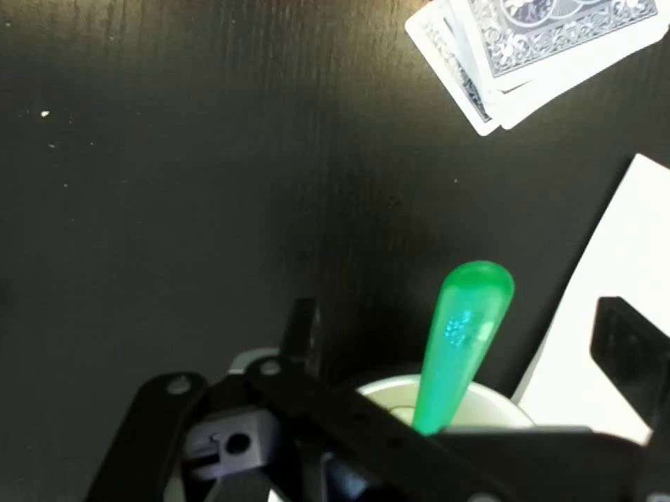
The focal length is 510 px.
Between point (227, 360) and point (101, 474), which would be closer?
point (101, 474)

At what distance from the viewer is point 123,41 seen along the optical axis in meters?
0.231

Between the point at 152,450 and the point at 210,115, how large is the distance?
0.176 meters

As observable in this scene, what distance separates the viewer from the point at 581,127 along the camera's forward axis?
0.773 feet

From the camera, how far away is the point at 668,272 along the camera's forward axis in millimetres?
246

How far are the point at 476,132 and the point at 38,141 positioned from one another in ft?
0.652

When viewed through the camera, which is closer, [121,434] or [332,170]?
[121,434]

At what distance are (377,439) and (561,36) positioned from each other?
20.9 centimetres

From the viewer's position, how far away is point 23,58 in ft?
0.764

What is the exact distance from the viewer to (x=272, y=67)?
233 mm

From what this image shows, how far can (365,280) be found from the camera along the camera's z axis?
0.810 ft

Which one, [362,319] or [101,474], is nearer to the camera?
[101,474]

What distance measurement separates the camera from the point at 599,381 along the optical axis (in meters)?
0.253

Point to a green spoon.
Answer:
[465, 335]

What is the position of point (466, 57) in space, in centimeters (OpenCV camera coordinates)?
(5.9, -8.6, 22.5)

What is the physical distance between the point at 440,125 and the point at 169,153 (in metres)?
0.125

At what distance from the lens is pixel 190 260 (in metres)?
0.246

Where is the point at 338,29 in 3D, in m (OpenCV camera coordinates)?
(0.002, -0.099, 0.230)
